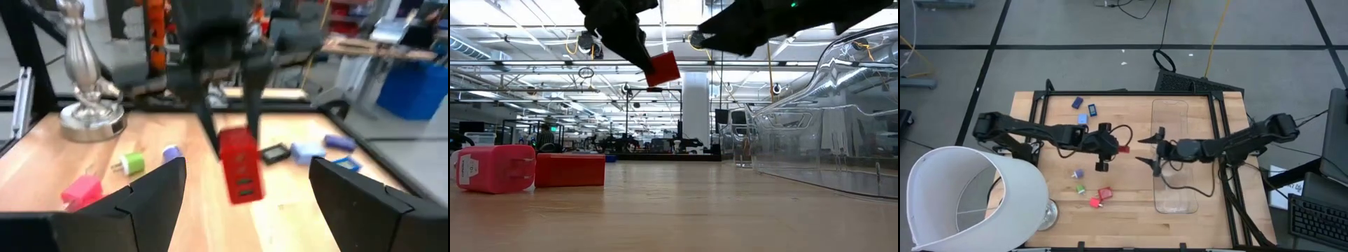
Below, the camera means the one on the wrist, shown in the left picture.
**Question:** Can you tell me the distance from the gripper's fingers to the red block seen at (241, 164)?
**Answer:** 6 cm

